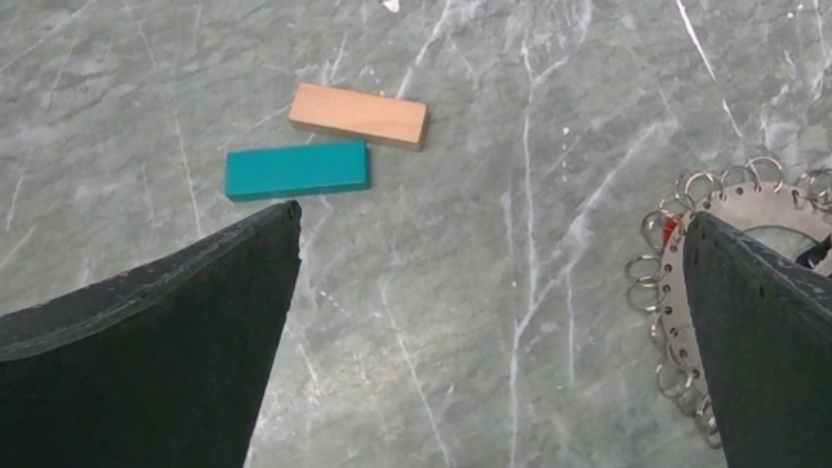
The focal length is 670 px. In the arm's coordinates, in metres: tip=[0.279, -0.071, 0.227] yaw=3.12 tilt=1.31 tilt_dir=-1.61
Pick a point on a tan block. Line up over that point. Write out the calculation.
Tan block: pixel (359, 114)
Spot straight below the gripper: (478, 347)
Offset right in the picture ≈ -0.072 m
Offset up in the picture ≈ 0.124 m
Picture right, in the arm's axes = (cos(yaw), sin(yaw)) = (cos(3.12), sin(3.12)) = (-1.000, 0.022)
Picture up, in the arm's axes = (-sin(yaw), cos(yaw)) = (-0.022, -1.000)
Move = offset right · picture right + offset up · picture up = -0.072 · (-1.000, 0.022) + 0.124 · (-0.022, -1.000) = (0.069, -0.126) m
New position = tip + move = (0.279, -0.071) + (0.069, -0.126) = (0.348, -0.197) m
Length of the move = √(0.069² + (-0.126)²) = 0.144 m
Already lined up (within 0.02 m)? 0.144 ≥ 0.02, so no
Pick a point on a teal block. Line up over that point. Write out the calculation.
Teal block: pixel (297, 170)
Spot straight below the gripper: (478, 347)
Offset right in the picture ≈ -0.102 m
Offset up in the picture ≈ 0.091 m
Picture right, in the arm's axes = (cos(yaw), sin(yaw)) = (cos(3.12), sin(3.12)) = (-1.000, 0.022)
Picture up, in the arm's axes = (-sin(yaw), cos(yaw)) = (-0.022, -1.000)
Move = offset right · picture right + offset up · picture up = -0.102 · (-1.000, 0.022) + 0.091 · (-0.022, -1.000) = (0.100, -0.093) m
New position = tip + move = (0.279, -0.071) + (0.100, -0.093) = (0.379, -0.164) m
Length of the move = √(0.100² + (-0.093)²) = 0.137 m
Already lined up (within 0.02 m)? 0.137 ≥ 0.02, so no
